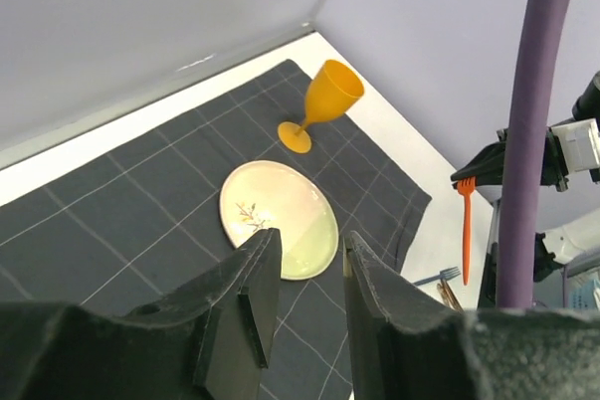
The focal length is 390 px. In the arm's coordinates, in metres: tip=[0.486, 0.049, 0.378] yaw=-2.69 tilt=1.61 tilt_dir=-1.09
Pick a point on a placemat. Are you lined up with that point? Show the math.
Placemat: at (115, 233)
Going straight down, the gripper lands at: (310, 234)
Error right in the picture ~ -0.067 m
Error up in the picture ~ 0.181 m
Picture right, in the arm's axes = (cos(yaw), sin(yaw)) = (cos(-2.69), sin(-2.69)) = (-0.900, -0.436)
Picture up, in the arm's axes = (-sin(yaw), cos(yaw)) = (0.436, -0.900)
Move = error right * picture right + error up * picture up = -0.067 * (-0.900, -0.436) + 0.181 * (0.436, -0.900) = (0.139, -0.134) m
Target = tip + move = (0.486, 0.049) + (0.139, -0.134) = (0.625, -0.085) m
Distance to move = sqrt(0.139**2 + (-0.134)**2) = 0.193 m
Lined up (within 0.02 m)? 0.193 >= 0.02, so no
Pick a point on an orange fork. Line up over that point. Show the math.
Orange fork: at (465, 185)
Going straight down, the gripper lands at: (310, 234)
Error right in the picture ~ 0.294 m
Error up in the picture ~ 0.260 m
Picture right, in the arm's axes = (cos(yaw), sin(yaw)) = (cos(-2.69), sin(-2.69)) = (-0.900, -0.436)
Picture up, in the arm's axes = (-sin(yaw), cos(yaw)) = (0.436, -0.900)
Move = error right * picture right + error up * picture up = 0.294 * (-0.900, -0.436) + 0.260 * (0.436, -0.900) = (-0.151, -0.362) m
Target = tip + move = (0.486, 0.049) + (-0.151, -0.362) = (0.335, -0.313) m
Distance to move = sqrt((-0.151)**2 + (-0.362)**2) = 0.392 m
Already lined up (within 0.02 m)? 0.392 >= 0.02, so no
